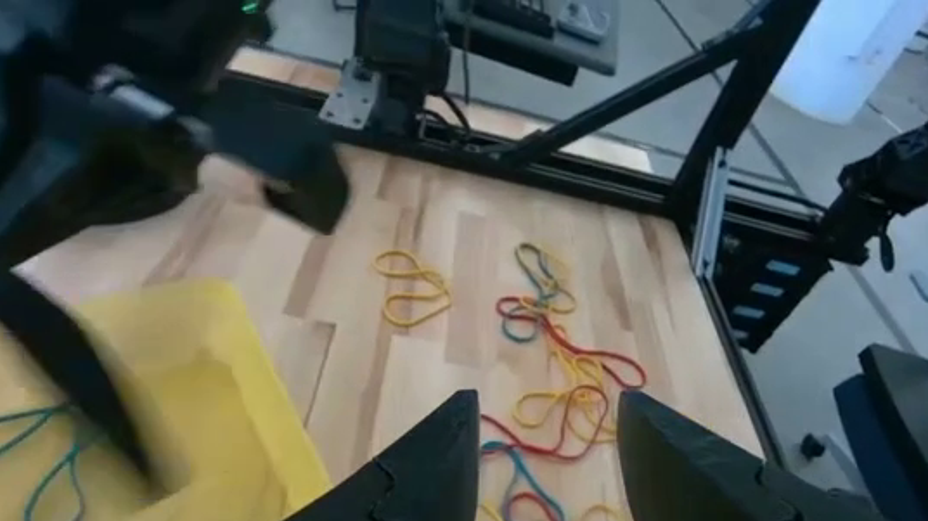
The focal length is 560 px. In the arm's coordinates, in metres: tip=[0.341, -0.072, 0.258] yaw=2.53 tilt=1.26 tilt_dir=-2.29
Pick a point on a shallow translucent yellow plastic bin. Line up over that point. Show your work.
Shallow translucent yellow plastic bin: pixel (174, 331)
Where the gripper would land: below the image
Gap right in the image ≈ -0.171 m
Gap up in the image ≈ 0.209 m
Image right, in the arm's axes = (cos(yaw), sin(yaw)) = (cos(2.53), sin(2.53)) = (-0.819, 0.574)
Image up, in the arm's axes = (-sin(yaw), cos(yaw)) = (-0.574, -0.819)
Move = gap right * image right + gap up * image up = -0.171 * (-0.819, 0.574) + 0.209 * (-0.574, -0.819) = (0.020, -0.269) m
Goal = tip + move = (0.341, -0.072) + (0.020, -0.269) = (0.361, -0.341) m
Distance to move = sqrt(0.020^2 + (-0.269)^2) = 0.270 m
Lined up before moving (within 0.02 m)? 0.270 >= 0.02, so no
